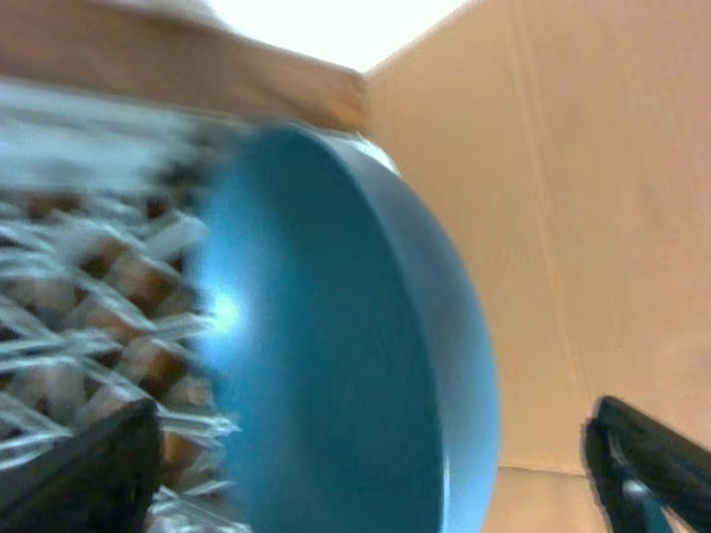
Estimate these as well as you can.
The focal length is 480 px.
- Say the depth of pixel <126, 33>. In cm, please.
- Roughly 34.1 centimetres
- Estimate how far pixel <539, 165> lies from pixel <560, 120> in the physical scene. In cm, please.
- Roughly 3.6 centimetres
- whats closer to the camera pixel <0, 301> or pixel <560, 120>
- Pixel <0, 301>
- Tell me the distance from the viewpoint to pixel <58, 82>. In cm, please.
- Roughly 30.5 centimetres
